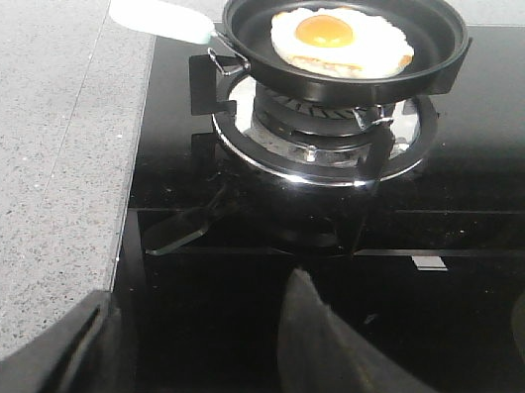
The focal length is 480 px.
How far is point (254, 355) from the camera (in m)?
0.26
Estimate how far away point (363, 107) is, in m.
0.30
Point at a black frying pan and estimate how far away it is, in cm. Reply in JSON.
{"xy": [436, 30], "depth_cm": 35.3}
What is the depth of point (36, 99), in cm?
42.9
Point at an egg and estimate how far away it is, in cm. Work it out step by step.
Pixel: (330, 42)
Endpoints: (271, 40), (409, 45)
Size in the image = √((409 − 271)² + (45 − 40)²) = 138 px
Real size ≈ 9.5 cm
Distance from the camera = focal length × real size ÷ size in the image = 480 × 9.5 ÷ 138 = 33.0 cm
